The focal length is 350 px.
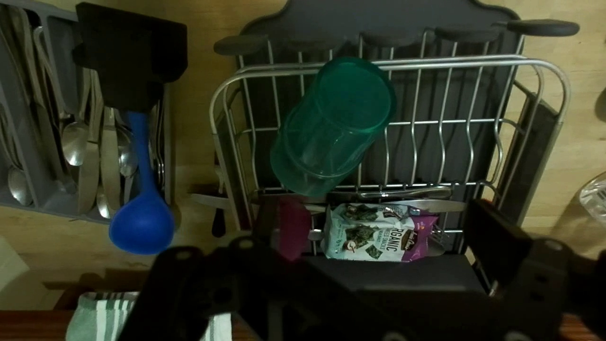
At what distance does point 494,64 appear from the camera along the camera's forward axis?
0.942 feet

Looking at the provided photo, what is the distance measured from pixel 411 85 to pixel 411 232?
177mm

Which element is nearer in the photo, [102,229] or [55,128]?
[55,128]

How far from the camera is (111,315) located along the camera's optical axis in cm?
50.7

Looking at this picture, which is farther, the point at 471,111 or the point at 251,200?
the point at 251,200

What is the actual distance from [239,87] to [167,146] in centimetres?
12.8

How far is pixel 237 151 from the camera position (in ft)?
1.34

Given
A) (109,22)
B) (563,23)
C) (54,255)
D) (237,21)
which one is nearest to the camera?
(563,23)

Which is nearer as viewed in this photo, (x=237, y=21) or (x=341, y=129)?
(x=341, y=129)

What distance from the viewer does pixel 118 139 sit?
455mm

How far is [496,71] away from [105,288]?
788mm

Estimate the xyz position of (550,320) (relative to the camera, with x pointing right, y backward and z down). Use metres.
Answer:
(0.053, -0.076, 0.032)

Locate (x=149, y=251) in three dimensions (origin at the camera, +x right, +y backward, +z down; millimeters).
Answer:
(-214, -479, 110)

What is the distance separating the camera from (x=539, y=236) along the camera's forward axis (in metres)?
0.57

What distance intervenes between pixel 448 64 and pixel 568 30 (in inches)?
3.19

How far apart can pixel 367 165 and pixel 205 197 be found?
251 millimetres

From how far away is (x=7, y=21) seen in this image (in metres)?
0.37

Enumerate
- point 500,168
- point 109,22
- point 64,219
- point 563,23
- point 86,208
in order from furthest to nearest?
point 64,219 > point 86,208 > point 500,168 > point 109,22 > point 563,23

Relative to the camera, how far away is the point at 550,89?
0.41 m

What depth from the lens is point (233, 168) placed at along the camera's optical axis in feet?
1.26

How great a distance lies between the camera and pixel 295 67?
1.080 ft

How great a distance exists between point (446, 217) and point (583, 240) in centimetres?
29.6

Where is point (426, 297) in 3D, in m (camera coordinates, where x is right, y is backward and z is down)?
(0.033, -0.093, 0.034)
